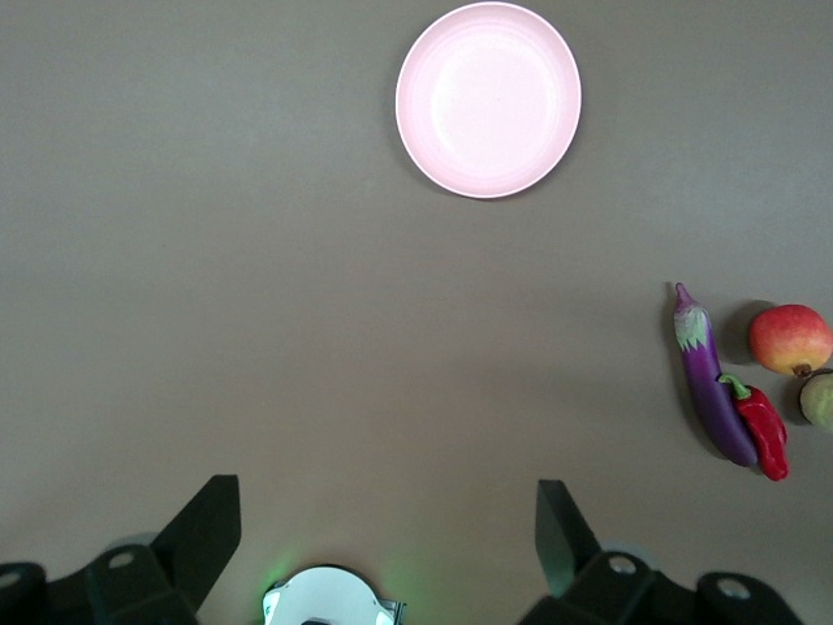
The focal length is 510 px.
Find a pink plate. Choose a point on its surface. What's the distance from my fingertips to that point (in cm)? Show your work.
Where the fingertips would meet: pixel (388, 508), depth: about 16.4 cm
Pink plate: pixel (487, 87), depth: about 55.6 cm
Forward = object depth - fingertip depth = 55.6 - 16.4 = 39.2 cm
Right of the fingertips: about 8.4 cm
Down from the fingertips: about -31.7 cm
Total distance = sqrt(forward^2 + right^2 + down^2) = sqrt(39.2^2 + 8.4^2 + (-31.7)^2) = 51.1 cm
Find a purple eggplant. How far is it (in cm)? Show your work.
Pixel: (716, 410)
Edges: (677, 294), (737, 464)
Apparent size = sqrt((737 - 677)^2 + (464 - 294)^2) = 180 px
Actual size: about 22.9 cm
Distance = focal length * actual size / apparent size = 510 * 22.9 / 180 = 64.9 cm
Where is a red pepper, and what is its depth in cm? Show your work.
Pixel: (752, 406)
Edges: (749, 428), (777, 415)
Apparent size = sqrt((777 - 749)^2 + (428 - 415)^2) = 31 px
Actual size: about 3.6 cm
Distance = focal length * actual size / apparent size = 510 * 3.6 / 31 = 59.2 cm
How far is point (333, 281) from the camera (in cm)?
61.7
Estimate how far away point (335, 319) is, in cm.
62.7
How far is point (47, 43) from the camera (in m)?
0.572
